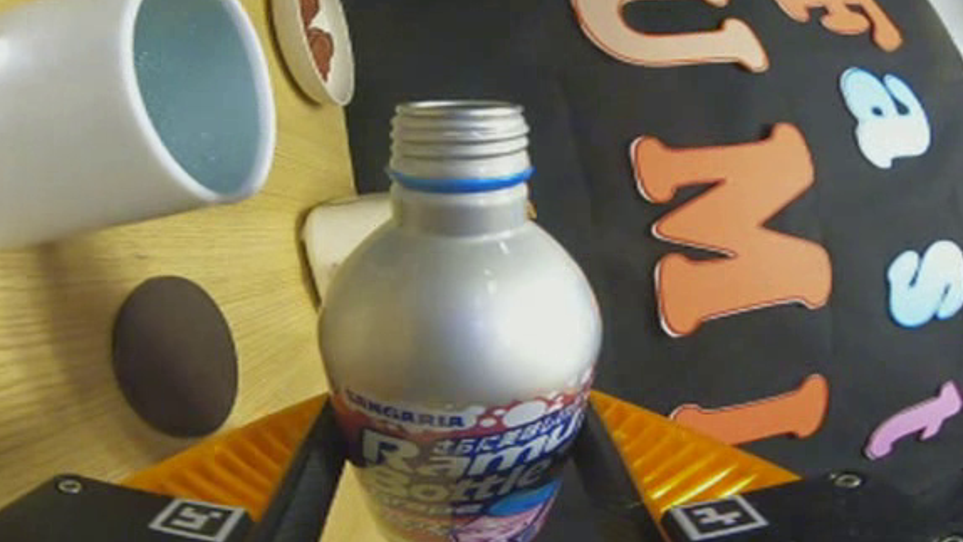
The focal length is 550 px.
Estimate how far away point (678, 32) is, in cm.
65.5
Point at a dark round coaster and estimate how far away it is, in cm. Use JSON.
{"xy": [171, 343], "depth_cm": 21.5}
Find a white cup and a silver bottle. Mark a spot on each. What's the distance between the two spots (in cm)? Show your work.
White cup: at (74, 116), depth ≈ 9.2 cm
Silver bottle: at (463, 314), depth ≈ 10.2 cm
Gap across the image ≈ 9.1 cm
Depth gap = 10.2 - 9.2 = 1.0 cm
Total distance = √(gap across the image² + depth gap²) = √(9.1² + 1.0²) = 9.2 cm
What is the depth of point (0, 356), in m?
0.114
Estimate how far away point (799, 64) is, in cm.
63.4
